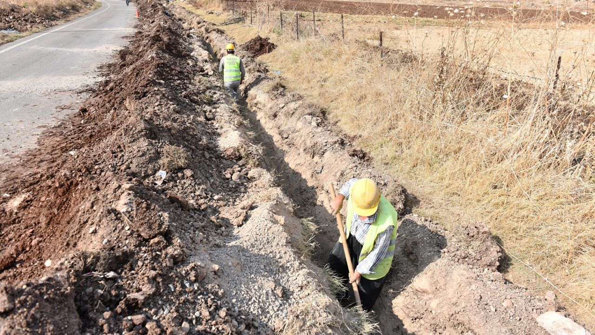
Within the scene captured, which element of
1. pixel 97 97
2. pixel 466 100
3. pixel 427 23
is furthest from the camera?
pixel 427 23

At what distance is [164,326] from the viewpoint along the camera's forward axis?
2.49 metres

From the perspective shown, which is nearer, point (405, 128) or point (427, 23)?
point (405, 128)

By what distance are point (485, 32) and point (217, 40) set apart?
10991mm

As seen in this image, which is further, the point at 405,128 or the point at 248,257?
the point at 405,128

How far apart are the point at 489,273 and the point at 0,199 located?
5653 millimetres

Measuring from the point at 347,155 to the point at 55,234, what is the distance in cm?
424

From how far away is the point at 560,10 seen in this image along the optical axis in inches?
181

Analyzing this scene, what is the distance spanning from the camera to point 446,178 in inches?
203

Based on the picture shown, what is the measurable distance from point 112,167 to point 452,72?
211 inches

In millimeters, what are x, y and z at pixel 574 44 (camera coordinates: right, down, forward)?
(3561, -1582, 4426)

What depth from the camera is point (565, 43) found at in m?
4.38

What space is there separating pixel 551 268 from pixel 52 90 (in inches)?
379

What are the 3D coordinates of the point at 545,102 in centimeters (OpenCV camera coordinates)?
(334, -88, 464)

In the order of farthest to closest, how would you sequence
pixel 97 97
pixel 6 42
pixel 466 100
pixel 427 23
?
pixel 427 23 → pixel 6 42 → pixel 97 97 → pixel 466 100

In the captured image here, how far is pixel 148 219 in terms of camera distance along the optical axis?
128 inches

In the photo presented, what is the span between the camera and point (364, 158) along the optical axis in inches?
236

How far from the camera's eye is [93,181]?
3877 millimetres

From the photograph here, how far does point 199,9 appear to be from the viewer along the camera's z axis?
2733 cm

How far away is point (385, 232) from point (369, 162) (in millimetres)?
2512

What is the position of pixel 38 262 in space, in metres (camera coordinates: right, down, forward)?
(-2.22, 0.81, 2.95)

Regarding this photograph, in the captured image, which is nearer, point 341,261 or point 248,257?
point 248,257

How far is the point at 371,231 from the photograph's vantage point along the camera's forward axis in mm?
3650
